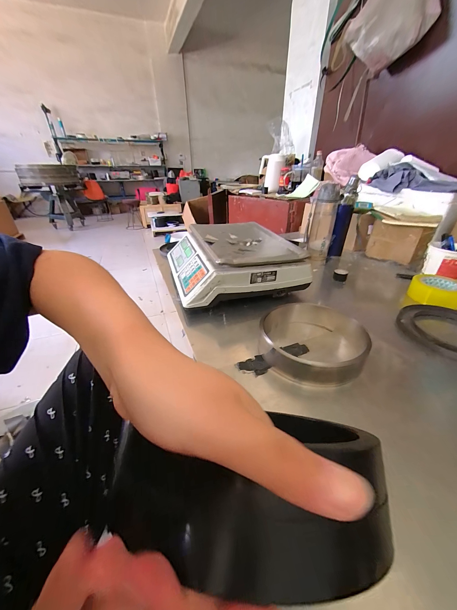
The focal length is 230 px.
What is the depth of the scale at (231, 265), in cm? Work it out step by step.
Edge pixels: (172, 276), (307, 253)
Physical size ~ 38.1 cm
Size in the image = sqrt((307 - 172)**2 + (276 - 253)**2) = 137 px
Distance = focal length * physical size / size in the image = 230 * 38.1 / 137 = 64.0 cm
